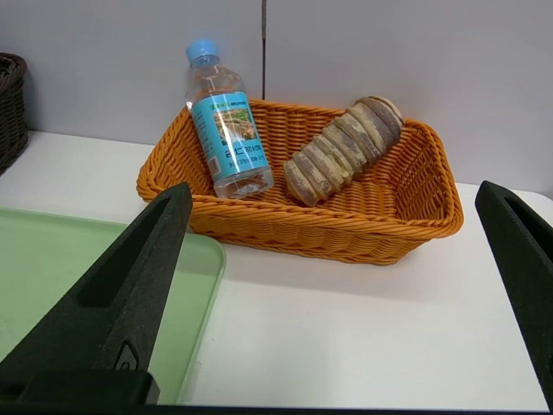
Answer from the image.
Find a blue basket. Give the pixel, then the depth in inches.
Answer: This image doesn't seem to have a blue basket in it.
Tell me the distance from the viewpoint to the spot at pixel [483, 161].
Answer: about 18.6 in
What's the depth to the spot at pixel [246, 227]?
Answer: about 14.1 in
